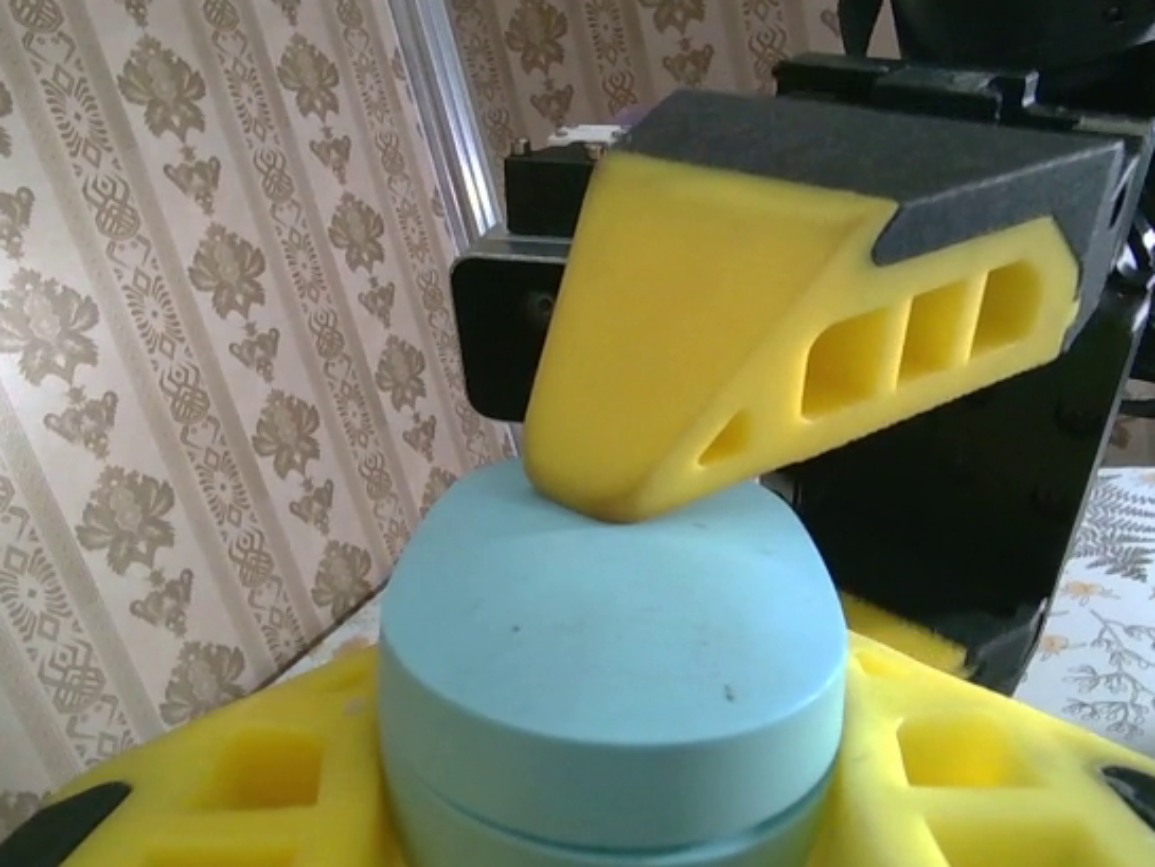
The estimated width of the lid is 35 mm.
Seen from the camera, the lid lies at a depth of 58 mm.
